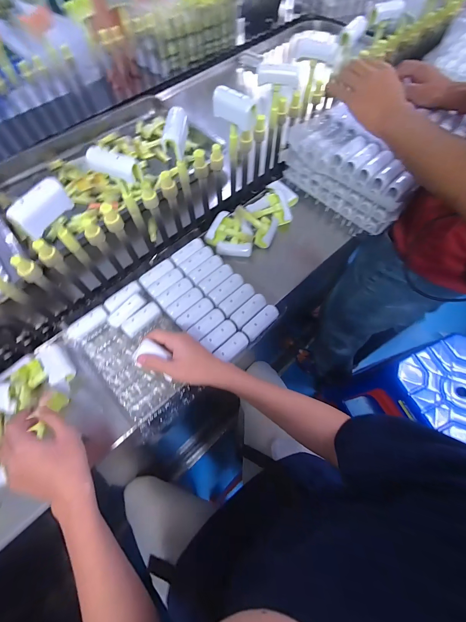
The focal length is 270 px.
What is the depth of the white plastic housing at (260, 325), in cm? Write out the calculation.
Opposite edges: (246, 335), (276, 308)
Physical span ≈ 7.7 cm
Span in the image = √((276 - 246)² + (335 - 308)²) = 40 px
Depth = focal length × physical span / span in the image = 270 × 7.7 / 40 = 52.0 cm
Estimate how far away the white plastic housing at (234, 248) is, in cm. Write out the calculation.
Opposite edges: (215, 248), (252, 250)
Physical span ≈ 8.3 cm
Span in the image = √((252 - 215)² + (250 - 248)²) = 37 px
Depth = focal length × physical span / span in the image = 270 × 8.3 / 37 = 60.6 cm
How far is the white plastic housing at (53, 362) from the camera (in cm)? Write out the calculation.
Opposite edges: (48, 344), (68, 383)
Physical span ≈ 8.0 cm
Span in the image = √((68 - 48)² + (383 - 344)²) = 44 px
Depth = focal length × physical span / span in the image = 270 × 8.0 / 44 = 49.1 cm
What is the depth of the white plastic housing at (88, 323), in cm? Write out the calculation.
Opposite edges: (67, 338), (105, 311)
Physical span ≈ 8.9 cm
Span in the image = √((105 - 67)² + (338 - 311)²) = 47 px
Depth = focal length × physical span / span in the image = 270 × 8.9 / 47 = 51.1 cm
